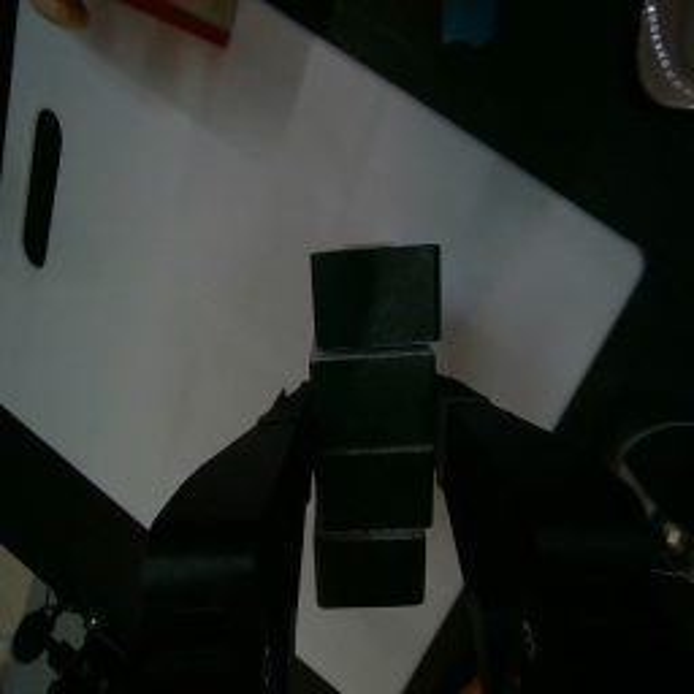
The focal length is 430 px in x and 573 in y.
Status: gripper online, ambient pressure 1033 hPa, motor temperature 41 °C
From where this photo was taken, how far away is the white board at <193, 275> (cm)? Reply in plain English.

Its depth is about 26.9 centimetres.

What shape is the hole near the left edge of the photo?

A long, rounded slot

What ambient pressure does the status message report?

1033 hPa

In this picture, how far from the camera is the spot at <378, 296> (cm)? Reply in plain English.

It's 12.0 centimetres away.

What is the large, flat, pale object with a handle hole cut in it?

It is a white cutting board.

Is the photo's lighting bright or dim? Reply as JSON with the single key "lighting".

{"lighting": "dim"}

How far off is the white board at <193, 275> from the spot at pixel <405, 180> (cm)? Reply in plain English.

My estimate is 14.0 centimetres.

